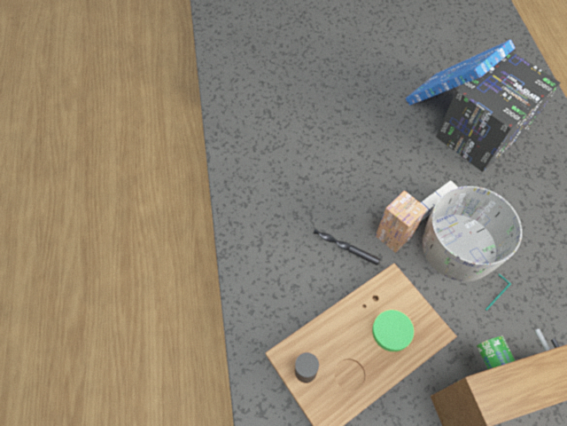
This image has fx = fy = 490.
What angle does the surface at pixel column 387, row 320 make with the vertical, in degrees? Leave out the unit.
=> 90
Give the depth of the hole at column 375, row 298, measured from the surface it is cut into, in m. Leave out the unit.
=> 0.015
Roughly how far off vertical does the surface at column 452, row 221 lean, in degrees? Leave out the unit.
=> 90
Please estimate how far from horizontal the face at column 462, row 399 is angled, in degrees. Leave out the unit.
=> 90
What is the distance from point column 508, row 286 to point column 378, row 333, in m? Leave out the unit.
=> 0.209
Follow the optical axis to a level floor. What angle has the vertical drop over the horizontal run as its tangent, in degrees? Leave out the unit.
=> 62
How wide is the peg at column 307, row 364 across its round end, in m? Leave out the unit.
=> 0.028
